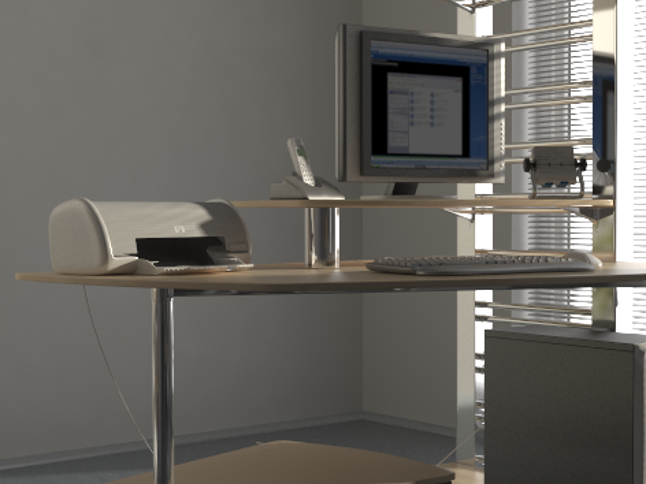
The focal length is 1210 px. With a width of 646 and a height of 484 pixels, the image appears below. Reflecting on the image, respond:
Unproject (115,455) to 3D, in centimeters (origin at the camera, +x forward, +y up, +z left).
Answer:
(426, -76, 74)

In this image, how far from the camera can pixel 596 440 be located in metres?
2.88

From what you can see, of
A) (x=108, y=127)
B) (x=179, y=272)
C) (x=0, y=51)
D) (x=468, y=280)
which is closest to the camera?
(x=468, y=280)

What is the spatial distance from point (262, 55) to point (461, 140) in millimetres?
1800

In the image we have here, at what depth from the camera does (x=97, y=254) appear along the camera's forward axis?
245 centimetres

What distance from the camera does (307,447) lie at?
2992 millimetres

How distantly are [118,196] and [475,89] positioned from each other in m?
1.65

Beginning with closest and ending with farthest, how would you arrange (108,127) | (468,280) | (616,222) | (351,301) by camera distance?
(468,280), (616,222), (108,127), (351,301)

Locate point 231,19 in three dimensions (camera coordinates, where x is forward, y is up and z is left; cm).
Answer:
(464, 85, 35)

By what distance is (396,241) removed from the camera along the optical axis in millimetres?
4944

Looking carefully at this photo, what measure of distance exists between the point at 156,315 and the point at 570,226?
2.32 m

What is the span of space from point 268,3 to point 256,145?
56 cm

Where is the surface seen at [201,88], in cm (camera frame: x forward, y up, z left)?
(455, 58, 46)

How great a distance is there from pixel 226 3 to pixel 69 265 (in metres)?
2.32

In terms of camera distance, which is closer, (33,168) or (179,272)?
(179,272)

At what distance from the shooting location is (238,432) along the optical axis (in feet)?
15.3

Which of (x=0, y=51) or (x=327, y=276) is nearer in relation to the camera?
(x=327, y=276)

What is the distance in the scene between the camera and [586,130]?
430 centimetres

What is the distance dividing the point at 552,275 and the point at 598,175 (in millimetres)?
764

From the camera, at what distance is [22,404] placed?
4086 millimetres

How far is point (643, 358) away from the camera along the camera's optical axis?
9.16ft

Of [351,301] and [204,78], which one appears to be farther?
[351,301]

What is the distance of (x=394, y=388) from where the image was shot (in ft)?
16.3
